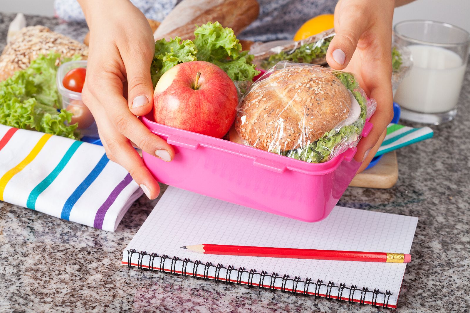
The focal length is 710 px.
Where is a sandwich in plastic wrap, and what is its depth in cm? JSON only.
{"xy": [304, 111], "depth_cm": 53.2}
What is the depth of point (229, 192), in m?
0.56
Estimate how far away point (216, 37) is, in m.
0.63
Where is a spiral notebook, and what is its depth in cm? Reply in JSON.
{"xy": [274, 231], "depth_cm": 59.6}
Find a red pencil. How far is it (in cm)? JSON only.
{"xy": [300, 253], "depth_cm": 56.3}
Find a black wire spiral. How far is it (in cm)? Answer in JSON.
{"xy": [260, 279], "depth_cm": 54.5}
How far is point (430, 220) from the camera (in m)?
0.63
